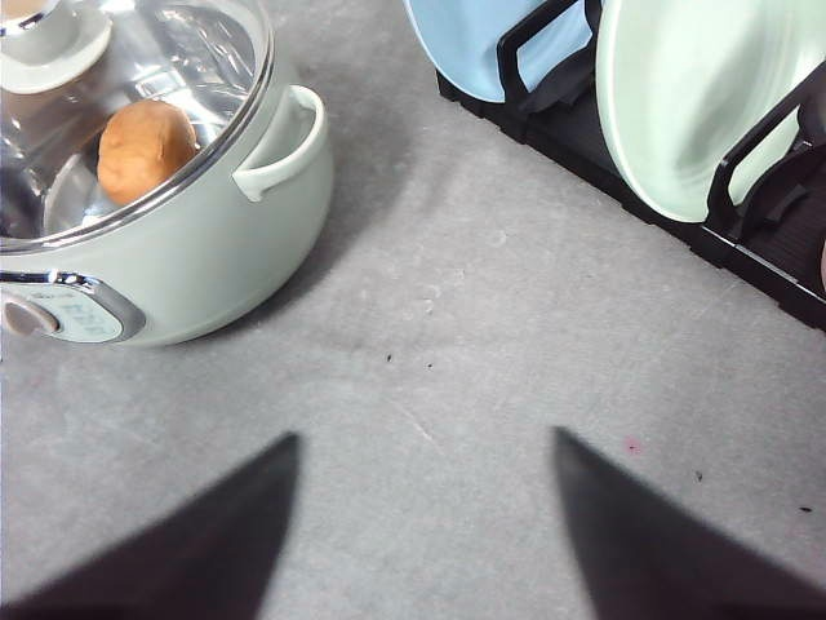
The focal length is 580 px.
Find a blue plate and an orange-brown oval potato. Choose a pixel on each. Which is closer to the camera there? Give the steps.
Blue plate: at (460, 31), depth ≈ 42.6 cm
Orange-brown oval potato: at (147, 141), depth ≈ 38.6 cm
Compare the depths: 38.6 < 42.6
Closer to the camera: orange-brown oval potato
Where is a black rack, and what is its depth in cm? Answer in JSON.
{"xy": [767, 239], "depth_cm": 38.0}
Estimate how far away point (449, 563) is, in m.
0.32
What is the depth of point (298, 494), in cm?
35.3
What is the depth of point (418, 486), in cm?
34.3
